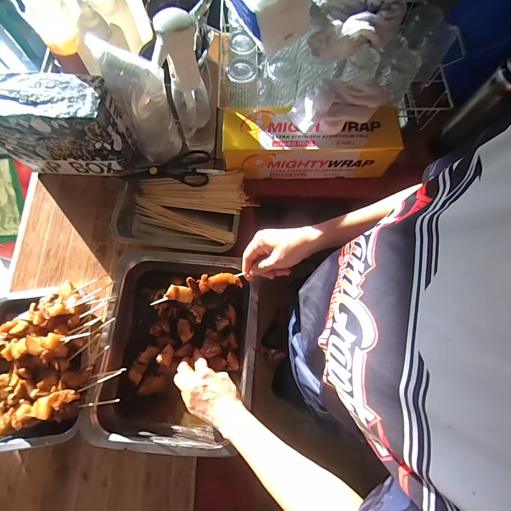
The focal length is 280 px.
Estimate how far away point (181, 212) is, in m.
0.567
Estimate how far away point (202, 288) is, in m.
0.447
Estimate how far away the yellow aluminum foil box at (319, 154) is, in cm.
59.4
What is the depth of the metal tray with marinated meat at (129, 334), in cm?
51.4
